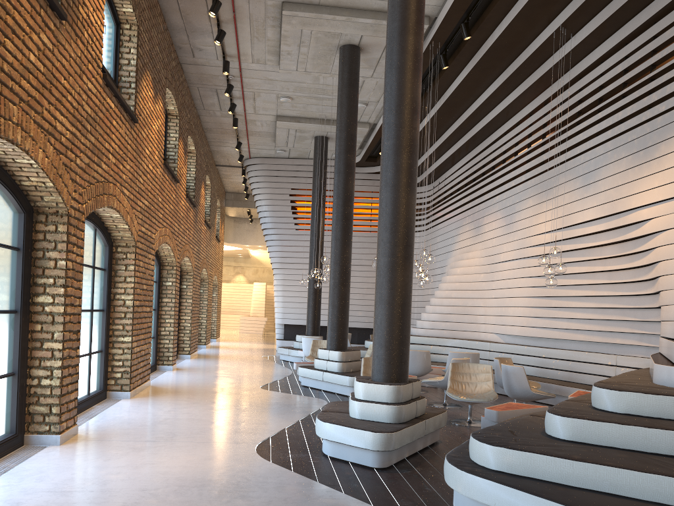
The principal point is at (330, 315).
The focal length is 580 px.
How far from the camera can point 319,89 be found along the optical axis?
492 inches

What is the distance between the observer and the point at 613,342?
8915 mm

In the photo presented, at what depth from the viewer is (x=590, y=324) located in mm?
9257

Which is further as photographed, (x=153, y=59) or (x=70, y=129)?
(x=153, y=59)

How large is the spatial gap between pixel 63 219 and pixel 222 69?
6.70 metres

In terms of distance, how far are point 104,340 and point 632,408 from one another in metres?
6.65

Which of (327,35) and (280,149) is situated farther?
(280,149)

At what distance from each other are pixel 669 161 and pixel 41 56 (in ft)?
21.9

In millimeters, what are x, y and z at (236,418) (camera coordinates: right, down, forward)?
(-1170, 1275, 7249)

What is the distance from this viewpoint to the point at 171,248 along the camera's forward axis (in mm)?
11360

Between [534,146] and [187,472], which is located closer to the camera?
[187,472]

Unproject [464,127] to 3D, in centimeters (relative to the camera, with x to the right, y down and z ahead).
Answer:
(298, -418, 1289)

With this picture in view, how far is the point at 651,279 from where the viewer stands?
758cm

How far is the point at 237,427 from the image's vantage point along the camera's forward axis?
6.66 meters

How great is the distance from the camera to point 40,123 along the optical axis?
4.74 metres

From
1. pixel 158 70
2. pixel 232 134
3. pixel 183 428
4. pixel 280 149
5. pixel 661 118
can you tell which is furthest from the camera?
pixel 280 149

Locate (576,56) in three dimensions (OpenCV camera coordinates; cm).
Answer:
(373, -393, 881)

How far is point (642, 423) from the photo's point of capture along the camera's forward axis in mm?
3835

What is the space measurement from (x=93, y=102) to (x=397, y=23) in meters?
3.25

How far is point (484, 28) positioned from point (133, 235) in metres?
6.30

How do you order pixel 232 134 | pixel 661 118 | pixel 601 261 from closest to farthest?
pixel 661 118 < pixel 601 261 < pixel 232 134

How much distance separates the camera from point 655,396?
13.3 feet

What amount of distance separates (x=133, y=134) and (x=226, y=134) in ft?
27.9
